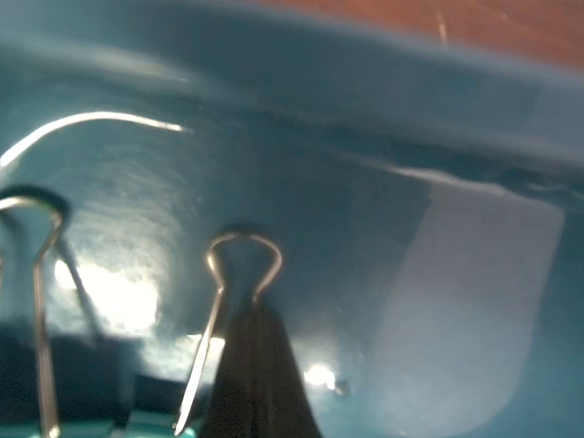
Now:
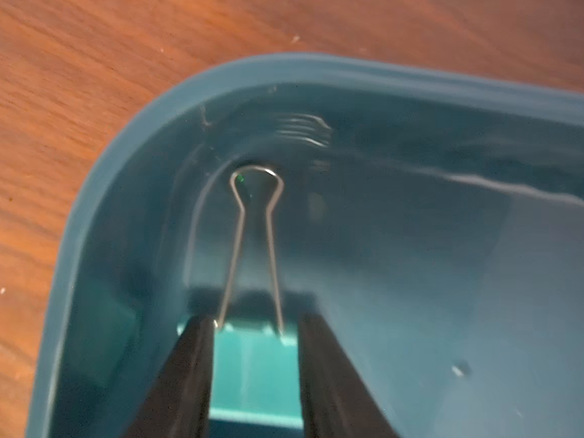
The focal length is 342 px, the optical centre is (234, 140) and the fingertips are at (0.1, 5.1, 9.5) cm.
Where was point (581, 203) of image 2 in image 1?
[508, 195]
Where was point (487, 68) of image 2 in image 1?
out of view
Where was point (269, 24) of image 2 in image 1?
out of view
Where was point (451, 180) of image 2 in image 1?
[348, 162]
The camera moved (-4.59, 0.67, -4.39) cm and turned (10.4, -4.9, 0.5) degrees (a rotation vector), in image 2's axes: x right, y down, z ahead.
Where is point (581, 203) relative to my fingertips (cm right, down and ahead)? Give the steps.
Same point in image 1: (508, 195)
Lens distortion: small
With the camera's turn undone = (508, 195) rotated by (-10.4, 4.9, -0.5) degrees = (576, 266)
Disparity in y = 266 - 203 = 63 px
Pixels from centre = 266 - 140 = 126 px
Depth = (focal length · move down - pixels from centre · move ahead) / disparity = (342 · 0.67 - 126 · (-4.39)) / 63 = (229.14 - (-553.14)) / 63 = 782.28 / 63 = 12.4 cm
Right of the camera ≈ 12.6 cm
Down from the camera ≈ 2.1 cm
Offset = (right, down, depth) - fingertips = (12.6, 2.1, 12.4) - (0.1, 5.1, 9.5) = (12.5, -3.0, 2.9) cm
Would closing now pinch that exact spot? no
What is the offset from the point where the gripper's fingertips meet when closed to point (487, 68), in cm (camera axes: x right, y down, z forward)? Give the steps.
Same point in image 1: out of view, so can't triangulate
Depth by eye ≈ 13.2 cm
Right of the camera ≈ 9.8 cm
Down from the camera ≈ -2.6 cm
Offset = (right, down, depth) - fingertips = (9.8, -2.6, 13.2) - (0.1, 5.1, 9.5) = (9.7, -7.7, 3.7) cm
Would closing now pinch that exact spot? no
